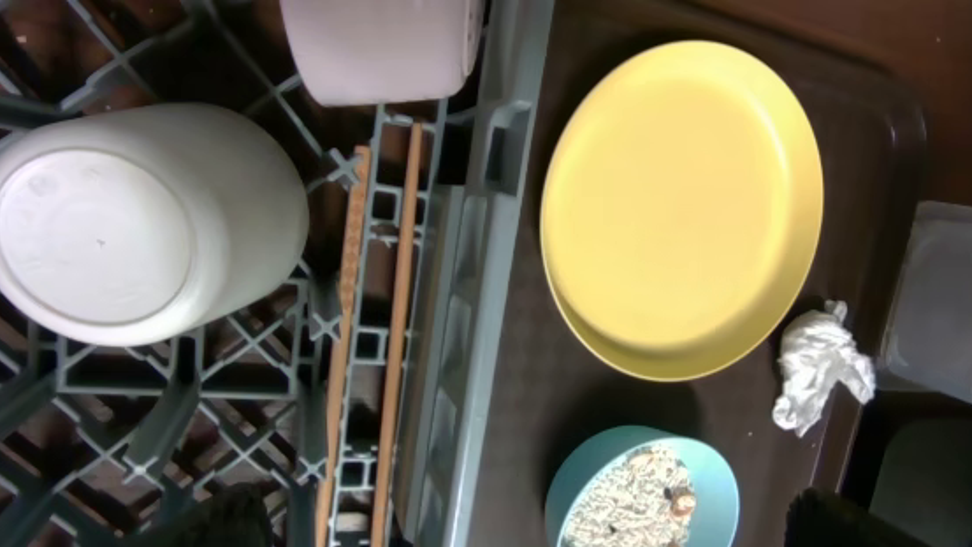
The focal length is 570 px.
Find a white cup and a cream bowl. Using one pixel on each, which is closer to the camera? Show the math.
White cup: at (132, 222), depth ~ 13.9 cm
Cream bowl: at (384, 43), depth ~ 16.8 cm
Compare the depths: 13.9 < 16.8
Closer to the camera: white cup
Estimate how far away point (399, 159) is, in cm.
26.4
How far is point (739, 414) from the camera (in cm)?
38.4
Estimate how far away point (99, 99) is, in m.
0.220
